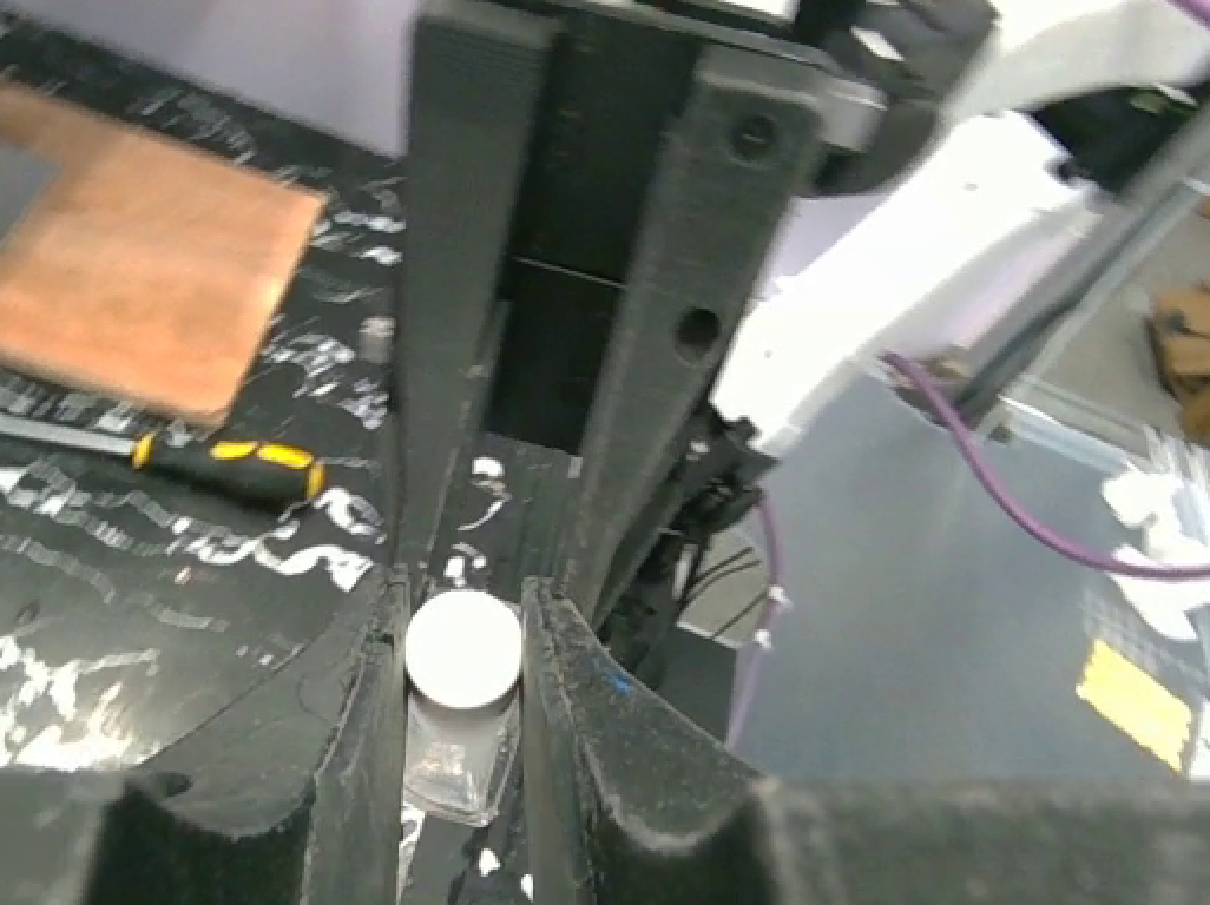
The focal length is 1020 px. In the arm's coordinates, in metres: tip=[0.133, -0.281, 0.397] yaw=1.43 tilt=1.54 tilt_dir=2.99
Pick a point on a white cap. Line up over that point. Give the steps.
White cap: at (465, 637)
Where the gripper would land: below the image
Error right in the image ≈ -0.003 m
Error up in the image ≈ -0.016 m (measured parallel to the ground, though from here the point appears above the landing spot)
Image right, in the arm's axes = (cos(yaw), sin(yaw)) = (cos(1.43), sin(1.43)) = (0.140, 0.990)
Image up, in the arm's axes = (-sin(yaw), cos(yaw)) = (-0.990, 0.140)
Move = error right · image right + error up · image up = -0.003 · (0.140, 0.990) + (-0.016) · (-0.990, 0.140) = (0.015, -0.005) m
New position = tip + move = (0.133, -0.281) + (0.015, -0.005) = (0.148, -0.286) m
Length of the move = √(0.015² + (-0.005)²) = 0.016 m
Lined up to begin with (within 0.02 m)? 0.016 < 0.02, so yes
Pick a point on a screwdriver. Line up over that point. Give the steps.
Screwdriver: at (265, 472)
Where the gripper would land: below the image
Error right in the image ≈ -0.014 m
Error up in the image ≈ 0.276 m
Image right, in the arm's axes = (cos(yaw), sin(yaw)) = (cos(1.43), sin(1.43)) = (0.140, 0.990)
Image up, in the arm's axes = (-sin(yaw), cos(yaw)) = (-0.990, 0.140)
Move = error right · image right + error up · image up = -0.014 · (0.140, 0.990) + 0.276 · (-0.990, 0.140) = (-0.275, 0.025) m
New position = tip + move = (0.133, -0.281) + (-0.275, 0.025) = (-0.142, -0.256) m
Length of the move = √((-0.275)² + 0.025²) = 0.276 m
Lined up to begin with (within 0.02 m)? 0.276 ≥ 0.02, so no
